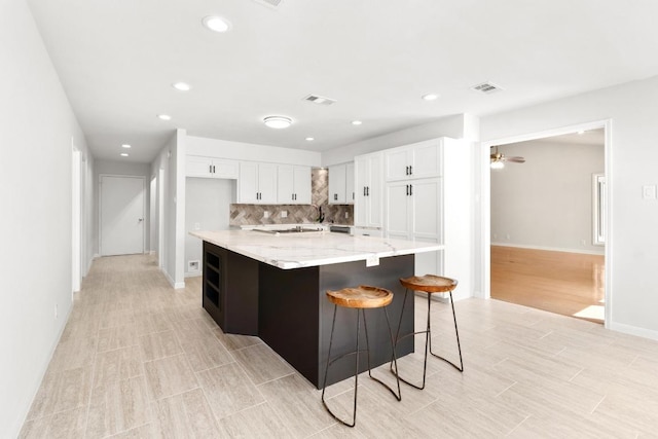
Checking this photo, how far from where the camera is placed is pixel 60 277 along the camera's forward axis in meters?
3.23

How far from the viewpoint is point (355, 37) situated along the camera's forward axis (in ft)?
7.96

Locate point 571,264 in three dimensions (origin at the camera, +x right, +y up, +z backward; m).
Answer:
(5.01, -0.94, -6.90)

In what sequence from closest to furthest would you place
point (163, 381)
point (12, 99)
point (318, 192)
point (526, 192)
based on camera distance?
1. point (12, 99)
2. point (163, 381)
3. point (318, 192)
4. point (526, 192)

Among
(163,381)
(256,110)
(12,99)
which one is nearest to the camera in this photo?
(12,99)

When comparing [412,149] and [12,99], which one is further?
[412,149]

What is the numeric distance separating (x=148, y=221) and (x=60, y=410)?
7.76 m

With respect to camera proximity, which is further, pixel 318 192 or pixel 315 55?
pixel 318 192

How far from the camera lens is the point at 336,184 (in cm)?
689

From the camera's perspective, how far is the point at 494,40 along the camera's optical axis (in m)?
2.47

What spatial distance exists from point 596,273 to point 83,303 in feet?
26.8

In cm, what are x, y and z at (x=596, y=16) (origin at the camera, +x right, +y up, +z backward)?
(175, 133, -218)

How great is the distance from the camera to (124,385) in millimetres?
2297

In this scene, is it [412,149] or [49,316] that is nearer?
[49,316]

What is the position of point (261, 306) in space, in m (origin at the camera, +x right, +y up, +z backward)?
(-0.62, -0.81, -3.09)

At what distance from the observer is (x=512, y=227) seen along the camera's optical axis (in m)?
9.38

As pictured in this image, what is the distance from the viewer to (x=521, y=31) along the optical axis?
2.34 metres

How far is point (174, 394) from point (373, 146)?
4.74m

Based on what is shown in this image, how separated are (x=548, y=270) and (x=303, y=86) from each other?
19.3ft

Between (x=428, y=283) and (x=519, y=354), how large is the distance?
1163mm

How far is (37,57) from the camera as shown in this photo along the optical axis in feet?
7.59

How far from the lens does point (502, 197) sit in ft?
31.4

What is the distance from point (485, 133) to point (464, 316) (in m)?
2.41
